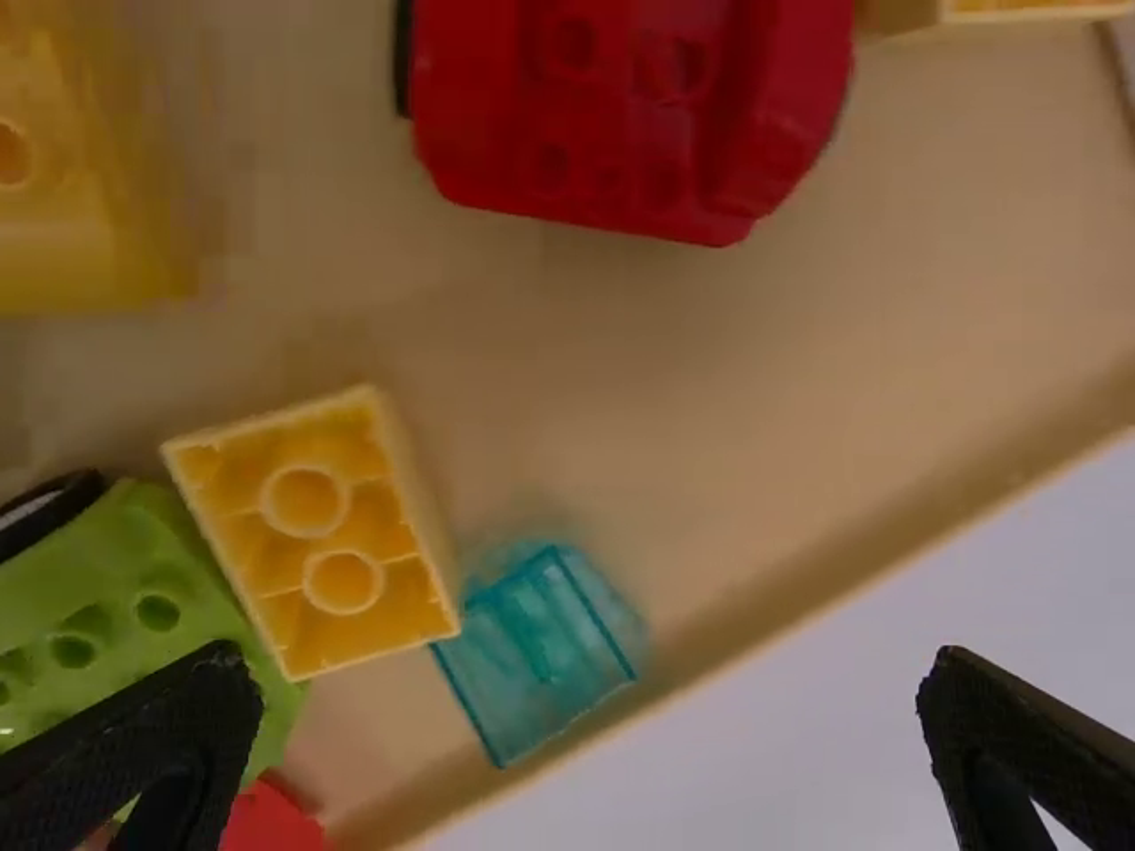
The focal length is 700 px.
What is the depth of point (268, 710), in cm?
12.4
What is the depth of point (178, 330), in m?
0.120
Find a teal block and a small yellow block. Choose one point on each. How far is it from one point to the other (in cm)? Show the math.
Teal block: at (540, 651), depth ≈ 13.3 cm
Small yellow block: at (311, 522), depth ≈ 11.2 cm
Difference across the image ≈ 4.5 cm
Depth difference = 13.3 - 11.2 = 2.1 cm
Total distance = √(difference across the image² + depth difference²) = √(4.5² + 2.1²) = 5.0 cm
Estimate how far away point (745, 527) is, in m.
0.150
